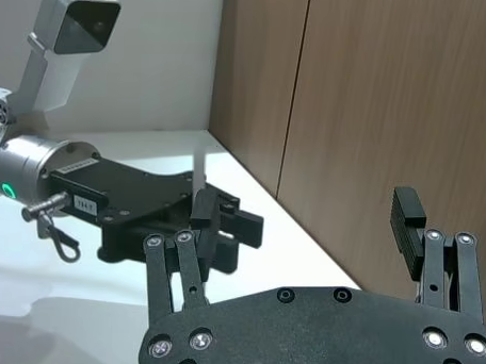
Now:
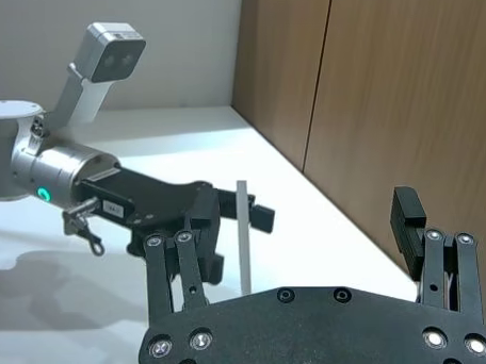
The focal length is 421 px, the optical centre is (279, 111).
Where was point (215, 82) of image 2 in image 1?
[193, 105]
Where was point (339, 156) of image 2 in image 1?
[312, 181]
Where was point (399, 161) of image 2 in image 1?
[370, 186]
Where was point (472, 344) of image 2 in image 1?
on the gripper
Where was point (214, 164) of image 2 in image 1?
hidden
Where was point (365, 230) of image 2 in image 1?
[337, 257]
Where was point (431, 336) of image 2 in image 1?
on the gripper
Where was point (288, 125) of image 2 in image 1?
[263, 149]
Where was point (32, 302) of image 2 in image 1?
out of view
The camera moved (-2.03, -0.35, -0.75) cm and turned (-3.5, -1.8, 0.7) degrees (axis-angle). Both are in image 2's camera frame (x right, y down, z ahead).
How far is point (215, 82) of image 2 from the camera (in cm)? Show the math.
In image 1: (193, 105)
Lens distortion: small
Corrected for the turn = (193, 105) rotated by (3.5, 1.8, -0.7) degrees = (206, 80)
Parallax in x = 206 - 215 = -9 px, too small to triangulate
Depth by eye ≈ 99.7 cm
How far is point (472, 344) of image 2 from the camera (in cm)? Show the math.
In image 1: it moves with the camera, so can't triangulate
Depth by eye ≈ 10.5 cm
